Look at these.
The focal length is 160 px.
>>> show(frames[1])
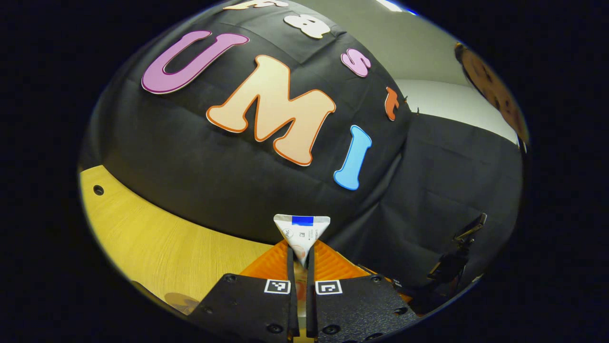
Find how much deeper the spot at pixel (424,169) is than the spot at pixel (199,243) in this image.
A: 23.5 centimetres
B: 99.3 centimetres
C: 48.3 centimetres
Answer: C: 48.3 centimetres
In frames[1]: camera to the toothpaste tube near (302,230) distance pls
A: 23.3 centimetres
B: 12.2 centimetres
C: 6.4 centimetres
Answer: B: 12.2 centimetres
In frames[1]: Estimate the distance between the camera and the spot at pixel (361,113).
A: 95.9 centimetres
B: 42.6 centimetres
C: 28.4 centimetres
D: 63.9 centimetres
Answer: D: 63.9 centimetres
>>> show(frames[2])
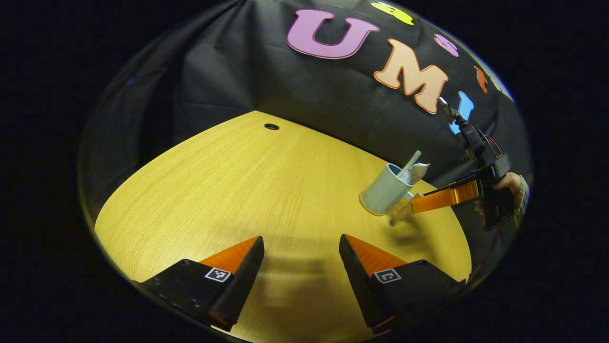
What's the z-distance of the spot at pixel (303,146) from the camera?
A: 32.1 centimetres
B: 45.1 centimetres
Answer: B: 45.1 centimetres
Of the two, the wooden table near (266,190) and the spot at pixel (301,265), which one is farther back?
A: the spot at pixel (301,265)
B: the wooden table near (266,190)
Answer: B: the wooden table near (266,190)
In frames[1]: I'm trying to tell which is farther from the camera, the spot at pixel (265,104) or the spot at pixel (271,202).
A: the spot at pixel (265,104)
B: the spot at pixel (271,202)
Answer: B: the spot at pixel (271,202)
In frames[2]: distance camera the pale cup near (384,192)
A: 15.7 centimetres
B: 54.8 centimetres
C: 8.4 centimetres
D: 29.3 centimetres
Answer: D: 29.3 centimetres
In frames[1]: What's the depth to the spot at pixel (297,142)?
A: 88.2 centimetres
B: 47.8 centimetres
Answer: B: 47.8 centimetres
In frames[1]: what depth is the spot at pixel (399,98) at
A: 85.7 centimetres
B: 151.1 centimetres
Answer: A: 85.7 centimetres
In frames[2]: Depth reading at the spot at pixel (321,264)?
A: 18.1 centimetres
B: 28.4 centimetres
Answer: A: 18.1 centimetres
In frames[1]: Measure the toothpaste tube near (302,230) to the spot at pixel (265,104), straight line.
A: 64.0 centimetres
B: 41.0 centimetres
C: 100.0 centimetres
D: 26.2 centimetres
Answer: B: 41.0 centimetres
